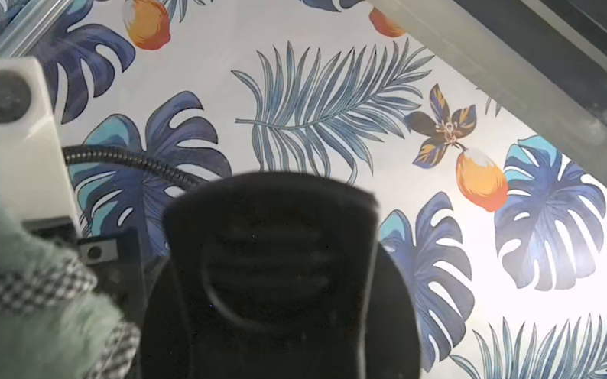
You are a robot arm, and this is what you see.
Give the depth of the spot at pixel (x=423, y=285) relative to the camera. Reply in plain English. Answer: It's about 0.792 metres away.
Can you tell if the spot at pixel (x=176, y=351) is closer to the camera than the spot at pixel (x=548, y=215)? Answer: Yes.
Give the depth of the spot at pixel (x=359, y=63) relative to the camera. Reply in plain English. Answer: Somewhere near 0.808 metres.
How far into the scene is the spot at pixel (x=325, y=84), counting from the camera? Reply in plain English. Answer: 0.798 metres from the camera.
